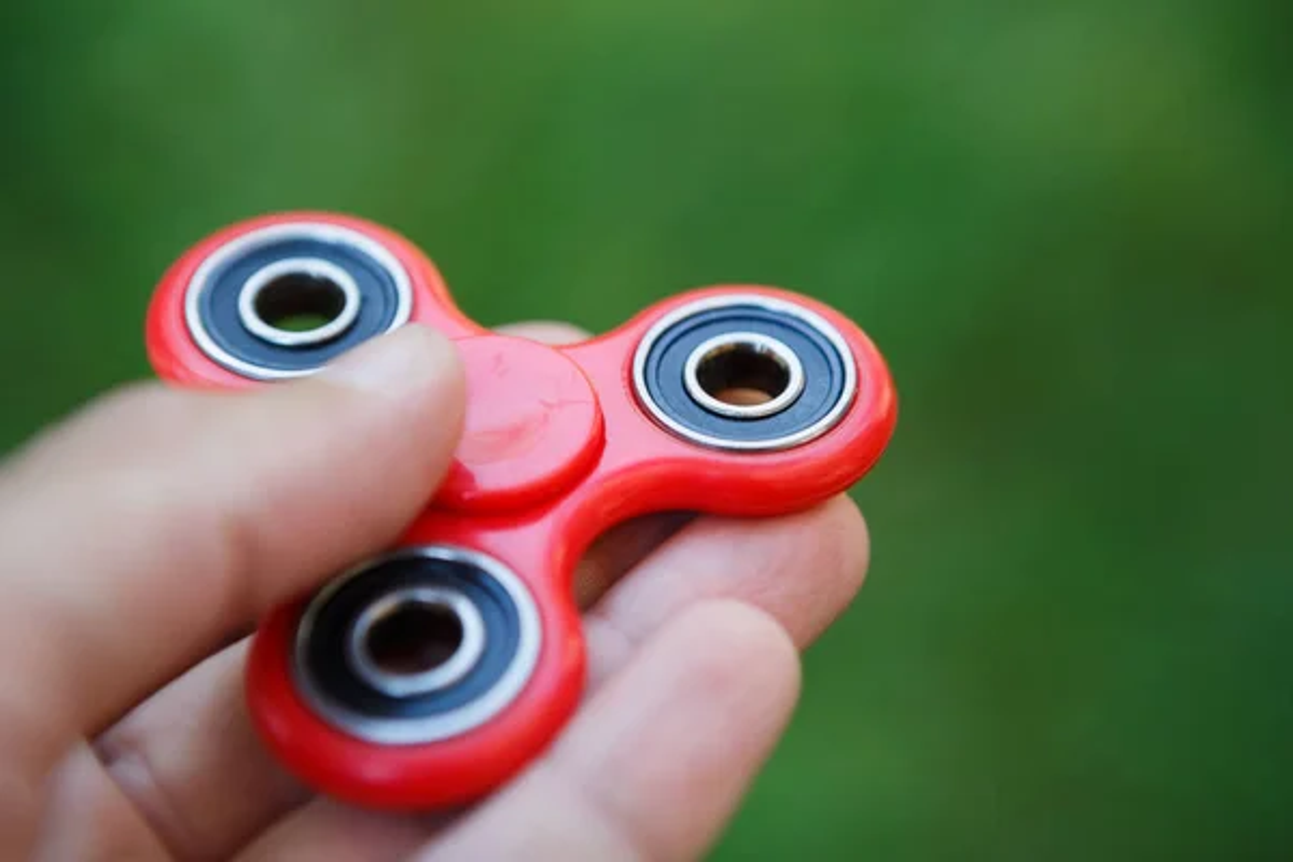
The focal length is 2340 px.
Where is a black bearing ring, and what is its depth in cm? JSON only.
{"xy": [434, 688], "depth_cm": 20.3}
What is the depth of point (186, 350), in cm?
23.4
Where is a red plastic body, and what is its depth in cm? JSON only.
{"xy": [529, 505], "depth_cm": 22.2}
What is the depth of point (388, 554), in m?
0.214
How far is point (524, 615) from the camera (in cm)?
20.9
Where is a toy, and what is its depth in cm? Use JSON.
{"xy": [509, 492], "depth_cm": 22.0}
